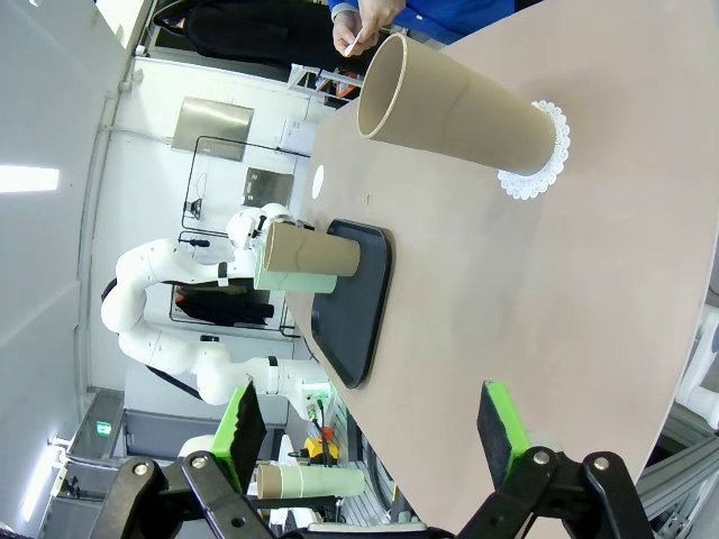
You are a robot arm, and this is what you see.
Operator: the tabletop at column 539, row 292 or the spot at pixel column 110, row 39 nearer to camera
Robot: tabletop at column 539, row 292
Operator: Which of the white scalloped coaster at column 520, row 185 or the spot at pixel column 508, row 93 is the shorter distance from the camera?
Robot: spot at pixel column 508, row 93
Operator: From the camera, how far is the spot at pixel column 297, row 468? [mm] No need to be exact.
Robot: 860
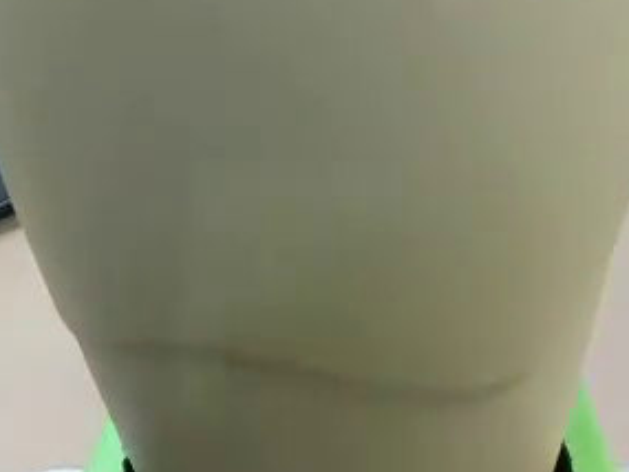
Operator: Which of the spot at pixel column 303, row 455 or the tan cup at column 332, row 206 is the shorter distance from the camera?
Robot: tan cup at column 332, row 206
Operator: From the camera, how far is the spot at pixel column 93, row 254? [mm] No need to be exact.
Robot: 70
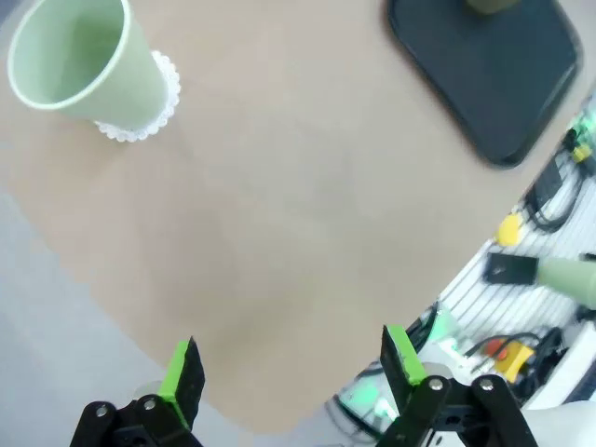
Operator: Which of the spot at pixel column 372, row 13 or the mint cup at column 78, row 60 is the shorter distance from the camera?
Robot: mint cup at column 78, row 60
Operator: From the camera, how far is the spot at pixel column 73, row 276? [mm] No need to be exact.
Robot: 293
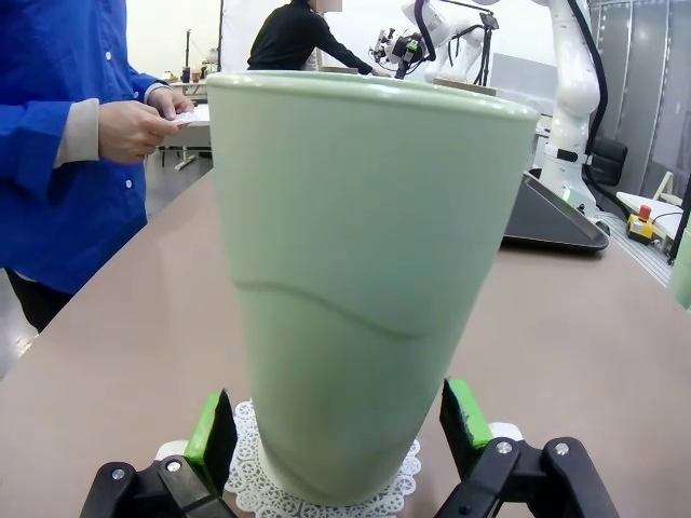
Operator: Which of the coaster at column 259, row 479 or the spot at pixel column 328, row 471 is the shorter distance from the camera?
Robot: spot at pixel column 328, row 471
Operator: From the camera, how far is the spot at pixel column 180, row 41? [mm] No need to be exact.
Robot: 3522
